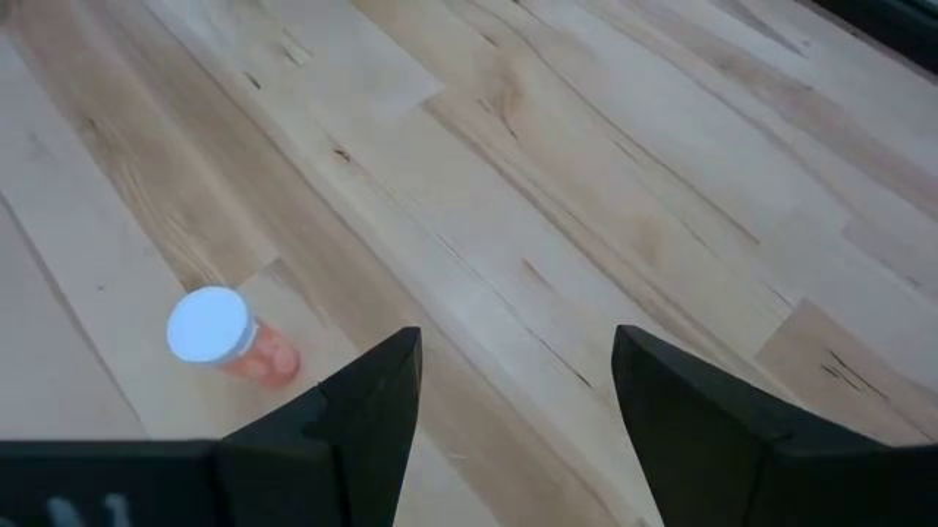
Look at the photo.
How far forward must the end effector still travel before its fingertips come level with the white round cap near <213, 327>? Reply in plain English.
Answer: Along where the gripper points, the separation between its tips and the white round cap near <213, 327> is 4.3 centimetres.
